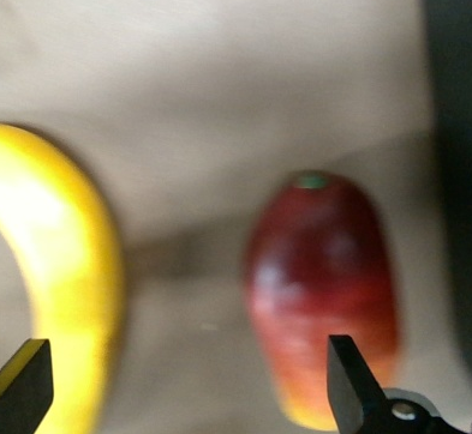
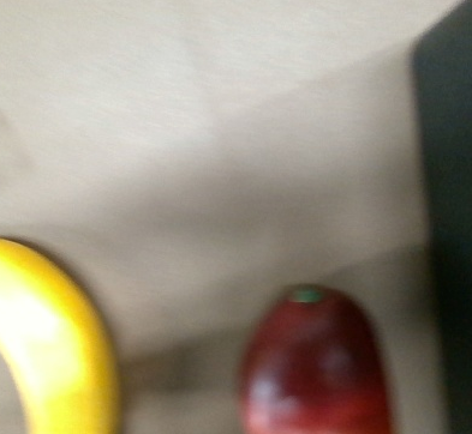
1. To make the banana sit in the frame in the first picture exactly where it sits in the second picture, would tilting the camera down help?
no
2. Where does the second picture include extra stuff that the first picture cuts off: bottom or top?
top
